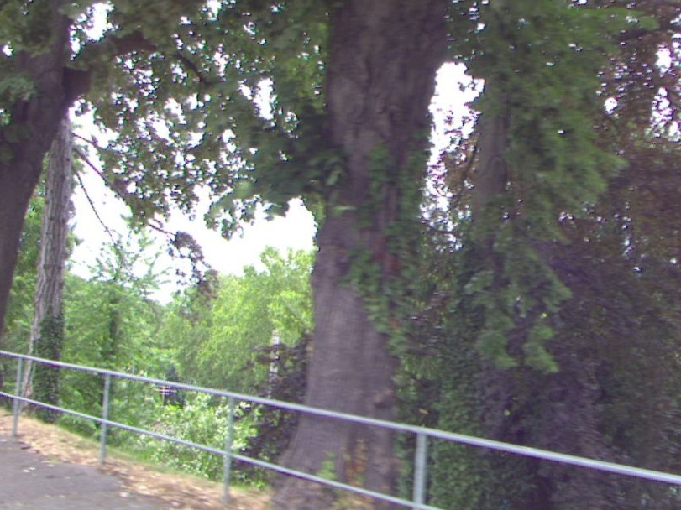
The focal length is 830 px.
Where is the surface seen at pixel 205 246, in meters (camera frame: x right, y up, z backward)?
(-3.28, 0.16, -20.88)

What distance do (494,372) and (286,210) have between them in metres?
4.95

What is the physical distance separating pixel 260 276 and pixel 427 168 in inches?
2908

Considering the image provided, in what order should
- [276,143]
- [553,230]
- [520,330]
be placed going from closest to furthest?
[276,143] < [553,230] < [520,330]

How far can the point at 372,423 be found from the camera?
17.5ft

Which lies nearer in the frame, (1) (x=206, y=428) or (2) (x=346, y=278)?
(2) (x=346, y=278)

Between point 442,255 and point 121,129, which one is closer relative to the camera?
point 121,129

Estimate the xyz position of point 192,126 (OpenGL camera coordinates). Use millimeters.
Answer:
(-1116, 930, -6607)

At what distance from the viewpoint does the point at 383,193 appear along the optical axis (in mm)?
6089

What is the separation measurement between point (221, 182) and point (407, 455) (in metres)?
10.2

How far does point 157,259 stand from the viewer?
35.9m

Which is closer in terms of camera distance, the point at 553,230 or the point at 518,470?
the point at 553,230

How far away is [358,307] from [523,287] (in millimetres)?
3187

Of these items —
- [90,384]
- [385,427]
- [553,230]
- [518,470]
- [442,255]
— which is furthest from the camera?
[90,384]

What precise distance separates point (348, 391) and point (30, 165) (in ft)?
26.9

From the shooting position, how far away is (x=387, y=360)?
6.04m

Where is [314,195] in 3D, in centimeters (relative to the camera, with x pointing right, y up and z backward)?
(-17, 40, -607)

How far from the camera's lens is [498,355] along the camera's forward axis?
26.7 feet

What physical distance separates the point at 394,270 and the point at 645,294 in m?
6.90

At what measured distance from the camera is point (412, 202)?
6.15 m

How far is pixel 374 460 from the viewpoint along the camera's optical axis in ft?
18.9

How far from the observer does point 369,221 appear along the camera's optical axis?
20.0ft

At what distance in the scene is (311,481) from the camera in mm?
5715
